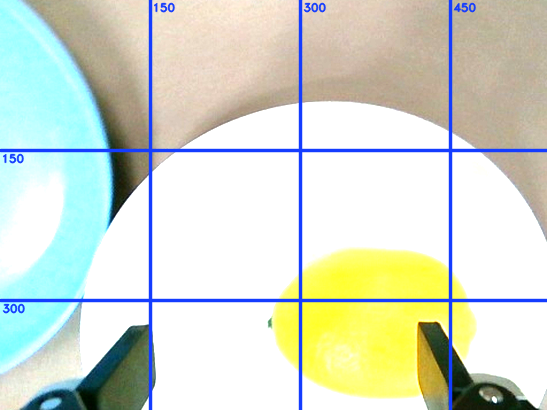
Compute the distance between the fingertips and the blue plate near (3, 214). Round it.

The distance separating the blue plate near (3, 214) from the fingertips is 6 inches.

